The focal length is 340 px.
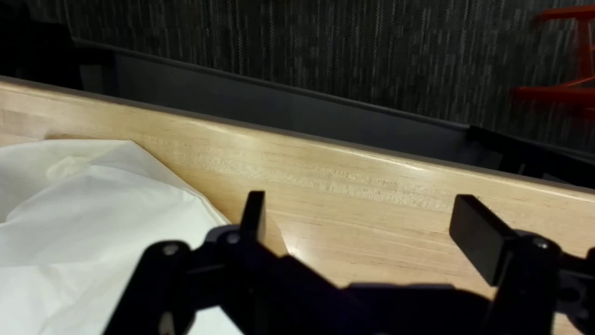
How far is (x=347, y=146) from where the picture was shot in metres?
0.377

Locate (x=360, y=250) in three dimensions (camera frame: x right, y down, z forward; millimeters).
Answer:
(74, 98, 405)

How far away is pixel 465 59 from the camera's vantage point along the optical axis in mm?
1187

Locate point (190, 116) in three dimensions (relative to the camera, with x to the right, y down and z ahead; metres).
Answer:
(-0.116, -0.056, 0.367)

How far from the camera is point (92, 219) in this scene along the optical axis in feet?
1.018

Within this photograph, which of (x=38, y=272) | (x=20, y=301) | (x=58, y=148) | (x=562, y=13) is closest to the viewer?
(x=58, y=148)

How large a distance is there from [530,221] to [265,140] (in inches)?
12.69

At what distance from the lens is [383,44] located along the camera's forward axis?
3.856ft

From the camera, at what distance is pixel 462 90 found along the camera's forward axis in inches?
47.98

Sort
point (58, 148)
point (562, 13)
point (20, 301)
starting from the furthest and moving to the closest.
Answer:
point (562, 13)
point (20, 301)
point (58, 148)

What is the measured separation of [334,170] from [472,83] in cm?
105.9

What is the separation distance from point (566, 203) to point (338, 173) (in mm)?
268

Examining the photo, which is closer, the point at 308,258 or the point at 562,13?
the point at 308,258

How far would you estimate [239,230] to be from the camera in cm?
12.0

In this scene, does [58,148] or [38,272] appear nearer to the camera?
[58,148]

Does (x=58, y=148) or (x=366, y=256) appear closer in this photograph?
(x=58, y=148)

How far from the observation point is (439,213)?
1.296 ft

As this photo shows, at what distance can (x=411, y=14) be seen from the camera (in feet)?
3.763

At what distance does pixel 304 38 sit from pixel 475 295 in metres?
1.181

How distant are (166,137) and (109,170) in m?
0.067

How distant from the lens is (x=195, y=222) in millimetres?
350

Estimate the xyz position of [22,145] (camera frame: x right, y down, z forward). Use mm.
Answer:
(-263, -21, 325)

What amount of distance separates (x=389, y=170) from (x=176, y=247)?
0.308 m
